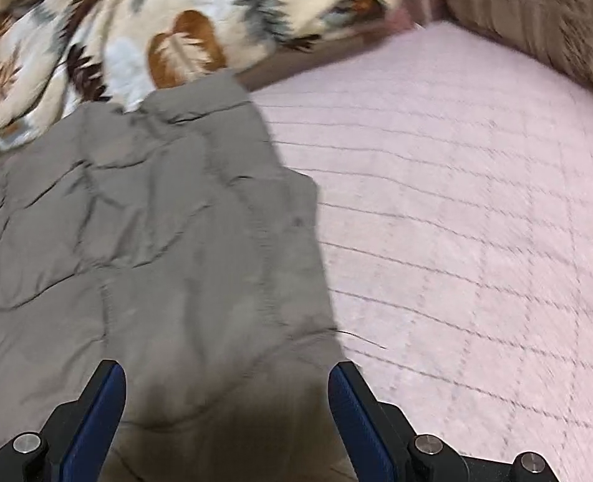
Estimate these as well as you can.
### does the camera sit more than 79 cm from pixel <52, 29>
Nope.

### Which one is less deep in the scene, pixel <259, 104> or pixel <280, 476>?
Looking at pixel <259, 104> and pixel <280, 476>, the camera sits closer to pixel <280, 476>.

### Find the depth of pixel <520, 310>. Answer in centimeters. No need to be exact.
The picture puts pixel <520, 310> at a depth of 20 cm.

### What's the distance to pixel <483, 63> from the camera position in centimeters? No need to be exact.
In camera coordinates, pixel <483, 63> has a depth of 40 cm.

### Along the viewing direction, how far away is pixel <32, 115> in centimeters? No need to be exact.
From the viewpoint of this photo, pixel <32, 115> is 43 cm away.

